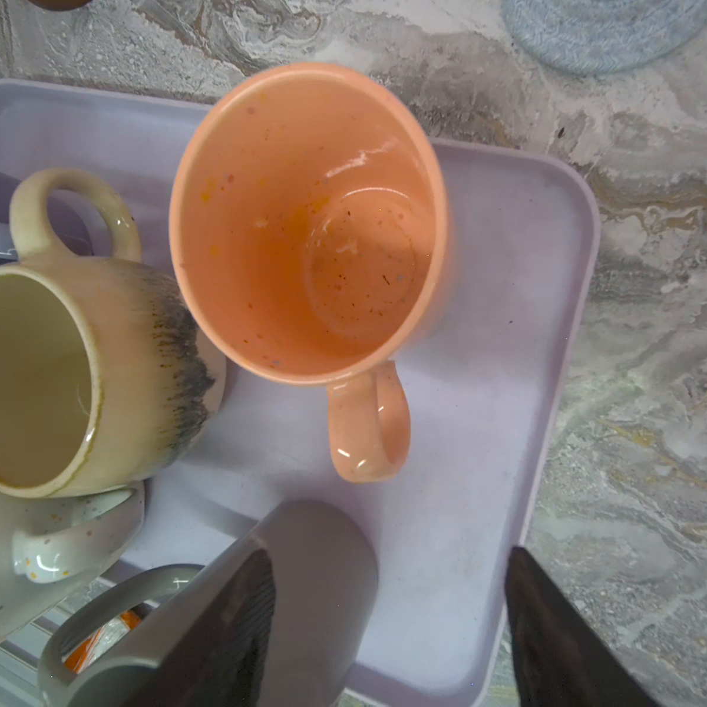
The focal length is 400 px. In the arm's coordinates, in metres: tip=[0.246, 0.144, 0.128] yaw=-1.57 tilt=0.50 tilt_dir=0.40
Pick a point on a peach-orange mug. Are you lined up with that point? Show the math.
Peach-orange mug: pixel (310, 207)
Spot straight below the gripper: (430, 450)
Error right in the picture ~ -0.058 m
Error up in the picture ~ 0.114 m
Picture right, in the arm's axes = (cos(yaw), sin(yaw)) = (cos(-1.57), sin(-1.57)) = (0.001, -1.000)
Picture up, in the arm's axes = (-sin(yaw), cos(yaw)) = (1.000, 0.001)
Move = error right * picture right + error up * picture up = -0.058 * (0.001, -1.000) + 0.114 * (1.000, 0.001) = (0.114, 0.058) m
Goal = tip + move = (0.246, 0.144) + (0.114, 0.058) = (0.360, 0.202) m
Distance to move = sqrt(0.114**2 + 0.058**2) = 0.128 m
Lined up (within 0.02 m)? 0.128 >= 0.02, so no
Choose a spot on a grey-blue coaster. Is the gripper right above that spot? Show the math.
Grey-blue coaster: pixel (581, 35)
Spot straight below the gripper: (430, 450)
Error right in the picture ~ 0.068 m
Error up in the picture ~ 0.184 m
Picture right, in the arm's axes = (cos(yaw), sin(yaw)) = (cos(-1.57), sin(-1.57)) = (0.001, -1.000)
Picture up, in the arm's axes = (-sin(yaw), cos(yaw)) = (1.000, 0.001)
Move = error right * picture right + error up * picture up = 0.068 * (0.001, -1.000) + 0.184 * (1.000, 0.001) = (0.184, -0.068) m
Goal = tip + move = (0.246, 0.144) + (0.184, -0.068) = (0.430, 0.076) m
Distance to move = sqrt(0.184**2 + (-0.068)**2) = 0.196 m
Lined up (within 0.02 m)? 0.196 >= 0.02, so no
